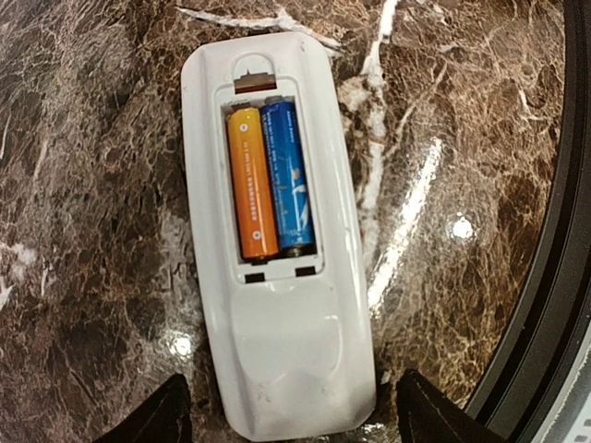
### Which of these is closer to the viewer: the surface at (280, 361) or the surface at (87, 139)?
Should be the surface at (280, 361).

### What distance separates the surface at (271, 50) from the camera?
That's 88 millimetres.

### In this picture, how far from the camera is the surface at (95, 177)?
Close to 105 millimetres.

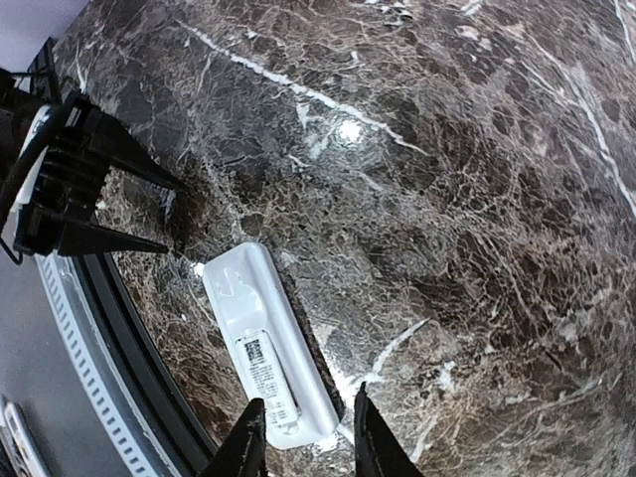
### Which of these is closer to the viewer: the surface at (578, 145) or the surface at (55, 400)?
Should be the surface at (578, 145).

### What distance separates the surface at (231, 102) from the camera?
That's 241 millimetres.

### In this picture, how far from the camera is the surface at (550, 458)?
Close to 145 millimetres.

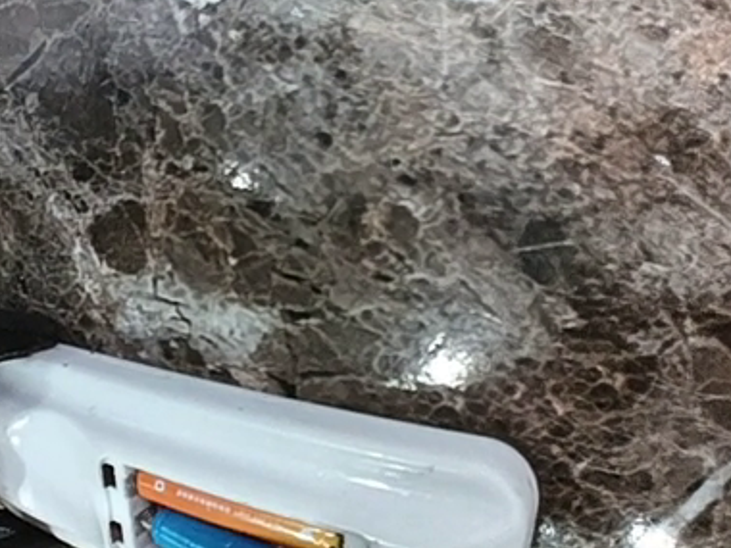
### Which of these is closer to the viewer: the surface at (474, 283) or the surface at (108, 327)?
Should be the surface at (474, 283).

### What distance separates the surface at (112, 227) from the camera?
That's 130 millimetres.

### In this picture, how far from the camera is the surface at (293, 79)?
Close to 108 millimetres.

